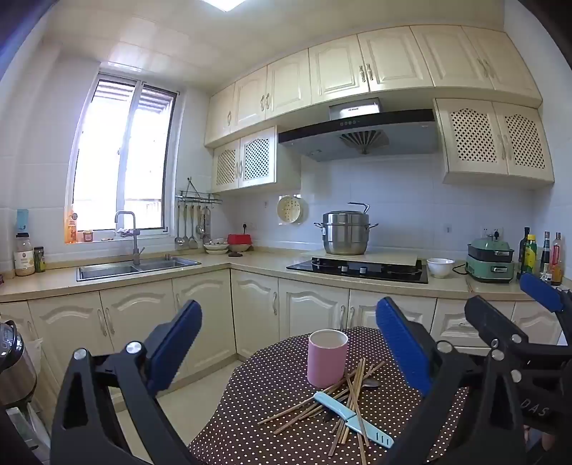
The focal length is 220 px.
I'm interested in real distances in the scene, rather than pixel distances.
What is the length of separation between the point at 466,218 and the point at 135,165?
2348mm

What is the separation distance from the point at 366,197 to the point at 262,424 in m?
1.449

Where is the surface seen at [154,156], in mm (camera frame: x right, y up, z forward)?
(-1074, 668, 1447)

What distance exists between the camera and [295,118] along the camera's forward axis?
1.332 meters

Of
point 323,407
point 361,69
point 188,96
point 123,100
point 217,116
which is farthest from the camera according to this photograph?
point 217,116

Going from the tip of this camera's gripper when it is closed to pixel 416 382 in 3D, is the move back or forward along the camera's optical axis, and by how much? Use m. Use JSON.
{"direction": "back", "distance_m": 0.061}

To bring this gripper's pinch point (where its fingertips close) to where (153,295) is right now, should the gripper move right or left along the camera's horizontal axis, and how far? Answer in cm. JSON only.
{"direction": "left", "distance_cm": 65.8}

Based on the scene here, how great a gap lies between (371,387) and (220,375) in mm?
1231

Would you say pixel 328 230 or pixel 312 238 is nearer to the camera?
pixel 328 230

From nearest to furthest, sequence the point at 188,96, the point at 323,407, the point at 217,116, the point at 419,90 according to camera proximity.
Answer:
the point at 323,407 → the point at 419,90 → the point at 188,96 → the point at 217,116

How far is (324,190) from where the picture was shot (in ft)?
5.377

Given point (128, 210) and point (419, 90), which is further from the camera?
point (128, 210)

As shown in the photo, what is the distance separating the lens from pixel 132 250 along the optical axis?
127.1 centimetres

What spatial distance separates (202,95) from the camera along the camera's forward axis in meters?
1.615

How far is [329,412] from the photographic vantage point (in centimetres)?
31.5

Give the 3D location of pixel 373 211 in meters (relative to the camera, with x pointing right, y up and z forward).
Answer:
(0.592, 0.190, 1.432)

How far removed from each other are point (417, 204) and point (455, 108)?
685 millimetres

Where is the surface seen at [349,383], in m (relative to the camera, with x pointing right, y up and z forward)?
(0.130, -0.306, 0.381)

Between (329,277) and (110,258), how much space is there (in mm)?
1407

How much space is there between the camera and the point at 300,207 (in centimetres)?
172.7

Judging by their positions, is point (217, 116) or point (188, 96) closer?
point (188, 96)

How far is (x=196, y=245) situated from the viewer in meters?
1.720

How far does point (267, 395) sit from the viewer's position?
1.232 feet

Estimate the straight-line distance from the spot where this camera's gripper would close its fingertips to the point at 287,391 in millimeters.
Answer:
384

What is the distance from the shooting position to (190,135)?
1.594 metres

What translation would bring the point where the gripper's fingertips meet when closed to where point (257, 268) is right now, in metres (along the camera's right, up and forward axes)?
(-0.177, -0.138, 1.171)

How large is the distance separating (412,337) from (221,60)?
189.4 centimetres
